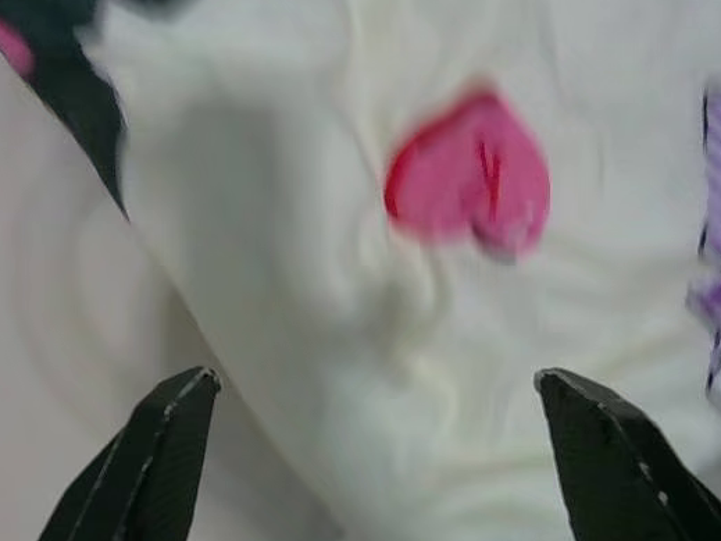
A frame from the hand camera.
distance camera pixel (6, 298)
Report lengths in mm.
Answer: The camera is 269 mm from pixel (6, 298).
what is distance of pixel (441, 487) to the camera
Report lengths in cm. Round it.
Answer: Maybe 22 cm.
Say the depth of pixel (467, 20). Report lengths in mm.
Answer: 203 mm or so.
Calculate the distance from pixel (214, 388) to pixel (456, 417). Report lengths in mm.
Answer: Around 133 mm, point to point.
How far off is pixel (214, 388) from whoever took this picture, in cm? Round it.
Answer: Depth: 11 cm.
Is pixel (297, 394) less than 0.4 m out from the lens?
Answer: yes
